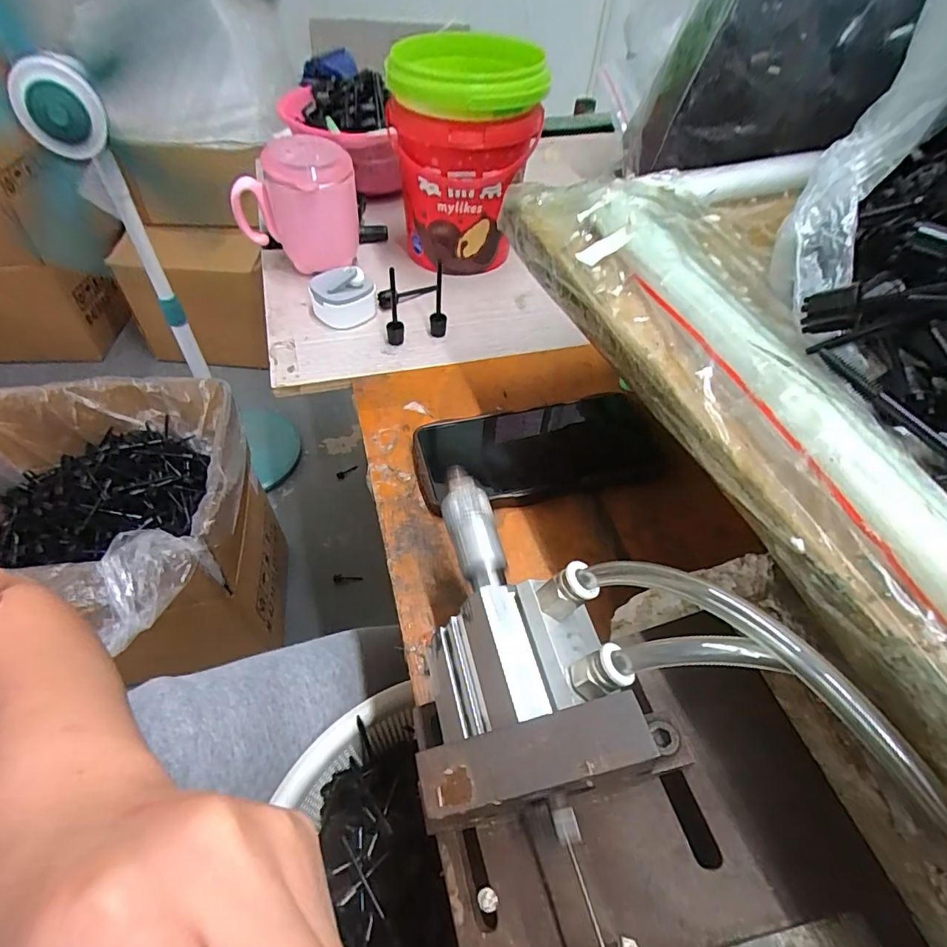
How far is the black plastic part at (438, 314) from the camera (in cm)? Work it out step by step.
Opposite edges: (438, 263), (438, 338)
True size ≈ 6.4 cm
Size in the image = 338 − 263 = 75 px
Focal length ≈ 500 px
Distance from the camera = focal length × true size / size in the image = 500 × 6.4 / 75 = 42.7 cm
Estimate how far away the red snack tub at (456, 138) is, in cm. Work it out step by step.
Opposite edges: (467, 31), (467, 276)
True size ≈ 23.0 cm
Size in the image = 276 − 31 = 245 px
Distance from the camera = focal length × true size / size in the image = 500 × 23.0 / 245 = 46.9 cm
